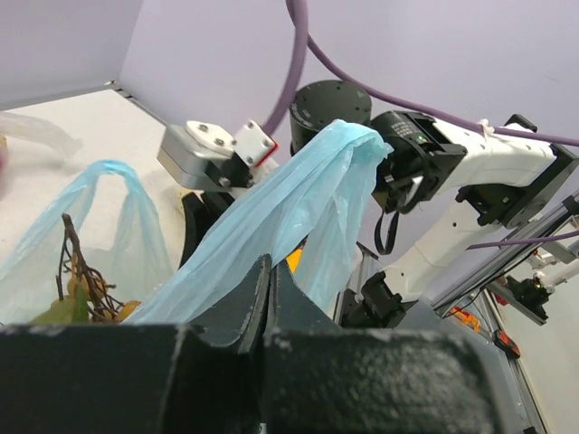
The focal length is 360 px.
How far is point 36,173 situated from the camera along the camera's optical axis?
55.4 cm

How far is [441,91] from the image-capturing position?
0.74m

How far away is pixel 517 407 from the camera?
2.550 ft

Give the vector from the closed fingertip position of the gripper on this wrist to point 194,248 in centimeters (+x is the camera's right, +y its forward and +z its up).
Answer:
(-6.6, 12.2, -0.4)

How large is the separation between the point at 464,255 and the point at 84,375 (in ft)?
3.18

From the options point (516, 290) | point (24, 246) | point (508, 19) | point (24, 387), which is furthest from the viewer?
point (516, 290)

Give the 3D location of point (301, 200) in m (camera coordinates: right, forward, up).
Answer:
(0.006, 0.143, 0.008)

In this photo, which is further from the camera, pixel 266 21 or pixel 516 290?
pixel 516 290

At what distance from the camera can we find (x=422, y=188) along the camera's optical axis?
295 millimetres

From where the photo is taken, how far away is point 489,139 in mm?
358

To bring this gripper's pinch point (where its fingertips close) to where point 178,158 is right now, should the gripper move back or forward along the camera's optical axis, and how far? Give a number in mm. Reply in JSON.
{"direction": "forward", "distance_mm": 58}

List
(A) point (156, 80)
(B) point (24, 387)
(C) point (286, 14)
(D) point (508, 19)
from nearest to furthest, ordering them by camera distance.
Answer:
(B) point (24, 387) → (D) point (508, 19) → (C) point (286, 14) → (A) point (156, 80)

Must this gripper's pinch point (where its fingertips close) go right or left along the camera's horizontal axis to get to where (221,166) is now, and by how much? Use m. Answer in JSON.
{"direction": "left", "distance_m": 0.034}

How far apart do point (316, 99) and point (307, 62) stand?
0.60m

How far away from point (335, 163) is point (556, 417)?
1.30 meters

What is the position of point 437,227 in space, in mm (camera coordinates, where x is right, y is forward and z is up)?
(235, 555, -10)

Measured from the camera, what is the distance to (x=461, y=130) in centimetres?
34.6

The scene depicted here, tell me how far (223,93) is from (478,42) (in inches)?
21.77

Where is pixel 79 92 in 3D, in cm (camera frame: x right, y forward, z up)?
(-46.1, 77.8, 28.4)

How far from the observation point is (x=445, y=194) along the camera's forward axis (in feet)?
2.71

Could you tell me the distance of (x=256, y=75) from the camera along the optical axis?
32.26 inches

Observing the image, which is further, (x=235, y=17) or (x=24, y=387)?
(x=235, y=17)

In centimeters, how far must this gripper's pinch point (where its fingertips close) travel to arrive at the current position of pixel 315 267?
1.9

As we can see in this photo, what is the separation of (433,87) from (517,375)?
77.4 centimetres

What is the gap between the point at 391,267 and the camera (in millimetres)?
622

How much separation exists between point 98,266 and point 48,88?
1.476 feet

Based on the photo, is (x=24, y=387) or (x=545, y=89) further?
(x=545, y=89)
